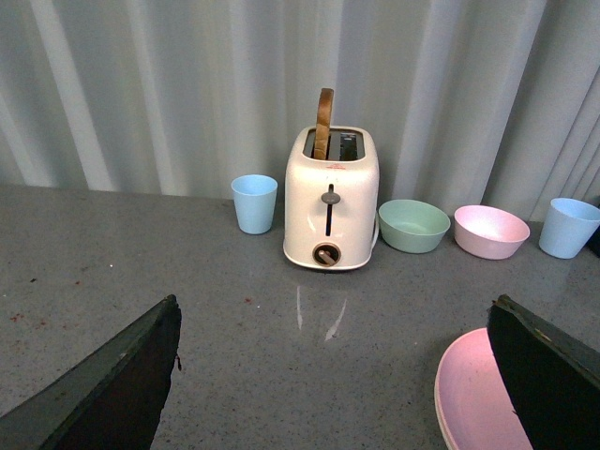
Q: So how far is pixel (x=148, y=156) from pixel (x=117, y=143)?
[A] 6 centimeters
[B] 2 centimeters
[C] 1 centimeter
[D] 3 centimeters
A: [A] 6 centimeters
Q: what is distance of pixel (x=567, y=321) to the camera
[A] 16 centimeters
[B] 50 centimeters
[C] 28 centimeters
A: [B] 50 centimeters
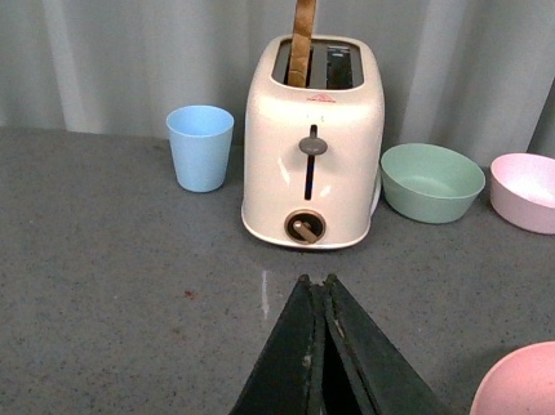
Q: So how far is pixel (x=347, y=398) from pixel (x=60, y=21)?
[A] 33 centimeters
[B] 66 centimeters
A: [B] 66 centimeters
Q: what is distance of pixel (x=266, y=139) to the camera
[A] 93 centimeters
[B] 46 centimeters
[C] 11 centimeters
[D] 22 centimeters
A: [B] 46 centimeters
